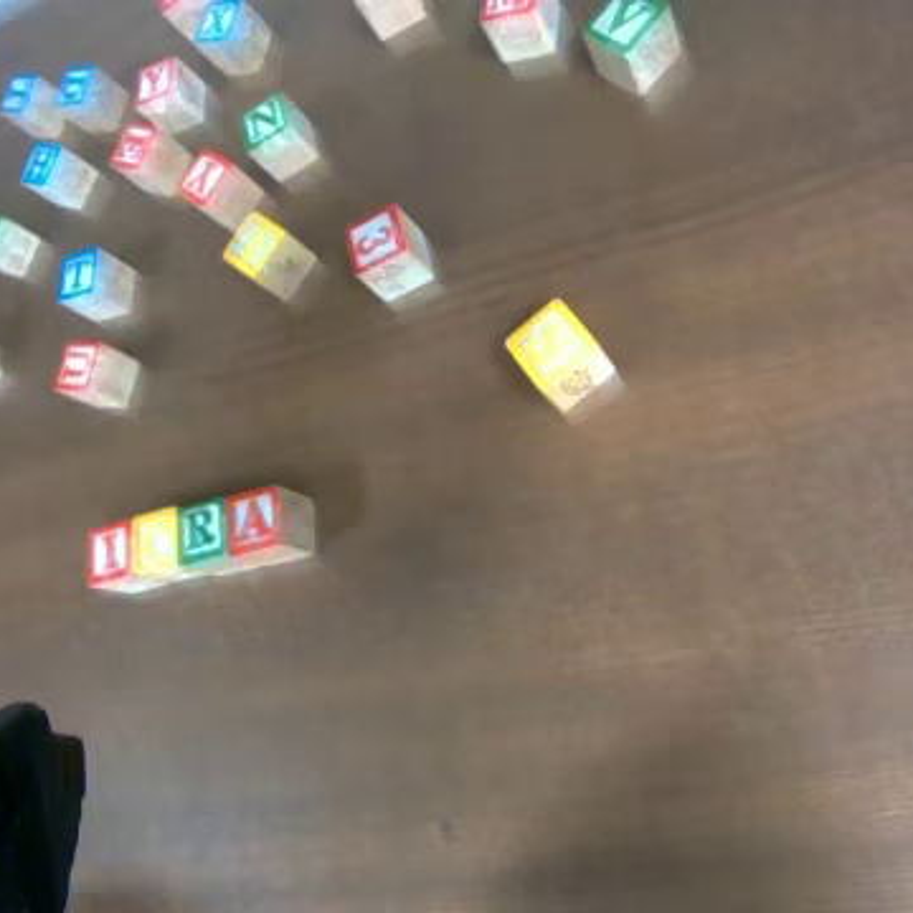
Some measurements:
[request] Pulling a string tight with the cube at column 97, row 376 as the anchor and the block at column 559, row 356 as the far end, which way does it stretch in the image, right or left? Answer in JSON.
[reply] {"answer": "right"}
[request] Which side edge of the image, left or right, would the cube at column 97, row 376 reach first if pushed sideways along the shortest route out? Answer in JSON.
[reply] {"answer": "left"}
